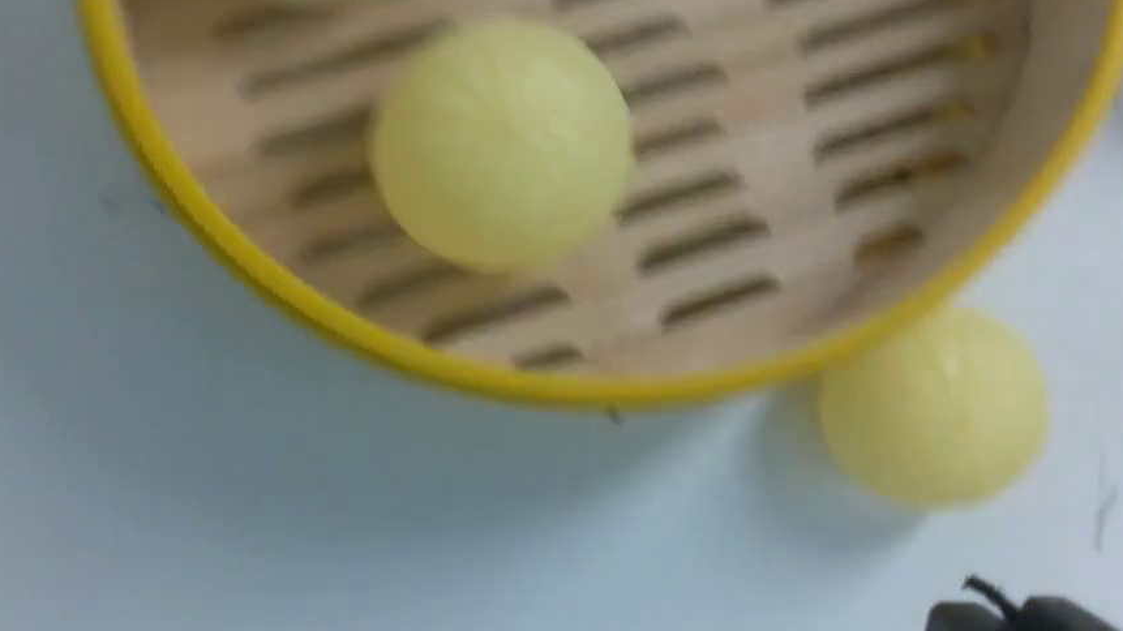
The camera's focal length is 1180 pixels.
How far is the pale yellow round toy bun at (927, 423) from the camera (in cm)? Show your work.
Actual span ≈ 5.0 cm
Edge pixels: (843, 469), (1037, 365)
Apparent span = √((1037 − 843)² + (469 − 365)²) = 220 px
Distance from the camera = focal length × actual span ÷ apparent span = 1180 × 5.0 ÷ 220 = 26.8 cm
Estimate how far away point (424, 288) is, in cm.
26.4
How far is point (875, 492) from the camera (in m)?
0.287
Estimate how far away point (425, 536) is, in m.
0.291
